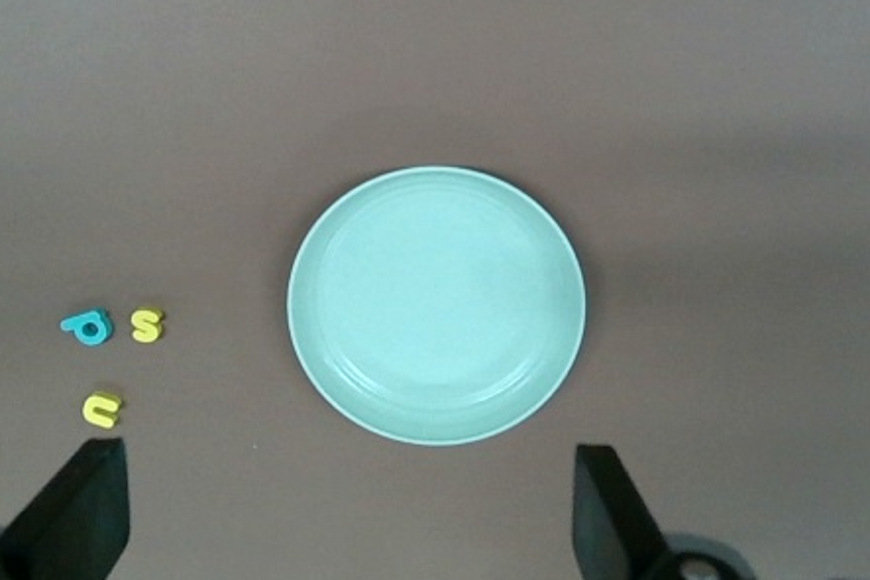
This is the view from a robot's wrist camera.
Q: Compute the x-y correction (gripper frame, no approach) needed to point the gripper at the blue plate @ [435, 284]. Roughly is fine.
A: Right: 0.03 m, down: 0.05 m
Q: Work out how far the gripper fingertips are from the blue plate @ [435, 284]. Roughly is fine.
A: Approx. 0.36 m
